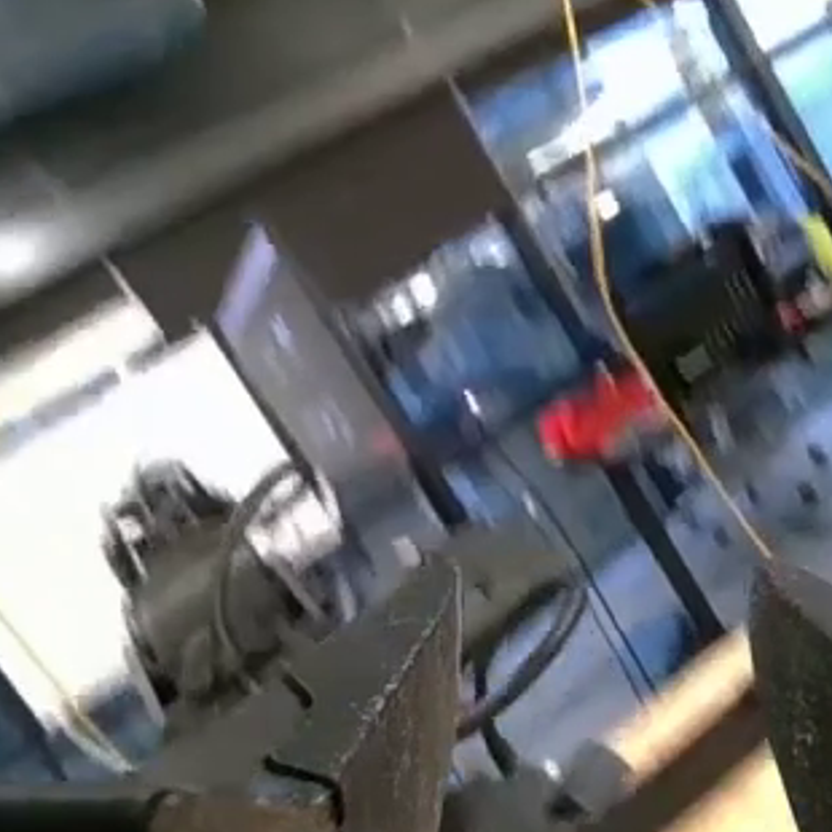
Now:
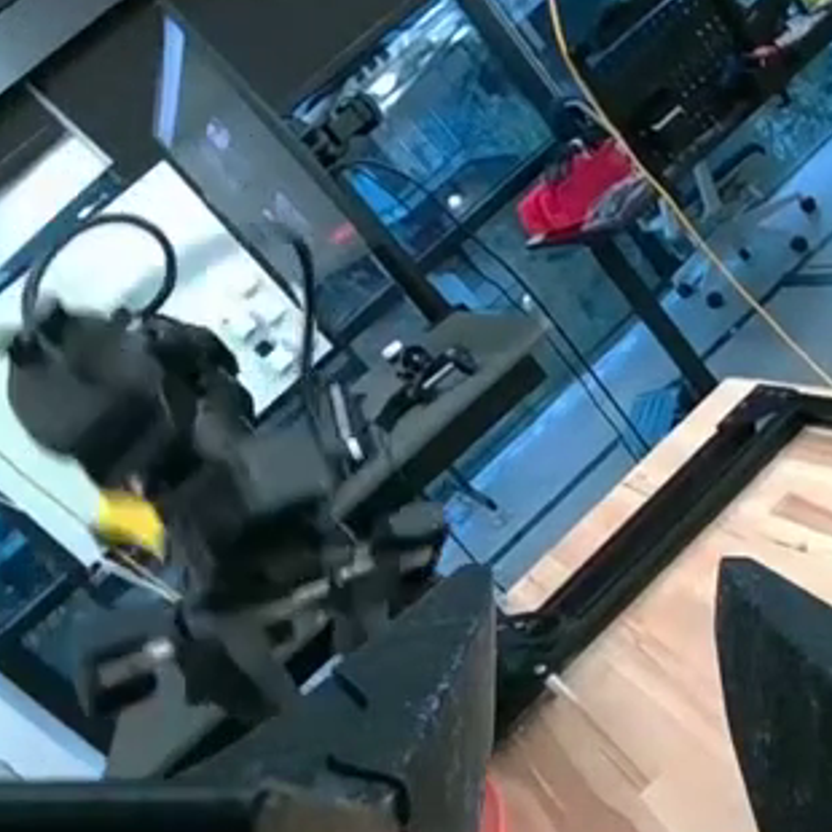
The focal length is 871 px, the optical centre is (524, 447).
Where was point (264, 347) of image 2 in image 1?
[269, 524]
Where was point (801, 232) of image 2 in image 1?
[808, 480]
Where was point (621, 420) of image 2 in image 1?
[620, 640]
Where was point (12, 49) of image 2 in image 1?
[95, 220]
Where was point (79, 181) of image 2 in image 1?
[127, 345]
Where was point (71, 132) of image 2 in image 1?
[129, 301]
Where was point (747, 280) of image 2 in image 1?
[756, 523]
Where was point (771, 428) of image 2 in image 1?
hidden
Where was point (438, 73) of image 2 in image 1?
[478, 289]
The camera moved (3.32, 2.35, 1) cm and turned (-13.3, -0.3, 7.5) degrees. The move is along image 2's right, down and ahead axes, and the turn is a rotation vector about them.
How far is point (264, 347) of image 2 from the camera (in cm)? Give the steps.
Same point in image 1: (269, 524)
Lens distortion: small
Without the rotation = (269, 524) rotated by (13.3, 0.3, -7.5) degrees = (272, 354)
Disparity in x = 272 - 264 = 8 px, too small to triangulate
Depth by eye: about 309.4 cm
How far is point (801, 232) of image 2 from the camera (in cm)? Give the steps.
Same point in image 1: (808, 480)
Lens distortion: small
Without the rotation = (808, 480) rotated by (13.3, 0.3, -7.5) degrees = (808, 237)
Disparity in x = 808 - 801 = 7 px, too small to triangulate
Depth by eye: about 342.2 cm
